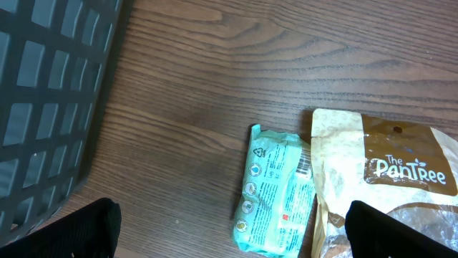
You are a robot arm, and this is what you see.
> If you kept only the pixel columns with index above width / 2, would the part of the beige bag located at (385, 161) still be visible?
yes
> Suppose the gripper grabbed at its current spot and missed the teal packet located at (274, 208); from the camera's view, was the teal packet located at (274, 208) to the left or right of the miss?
right
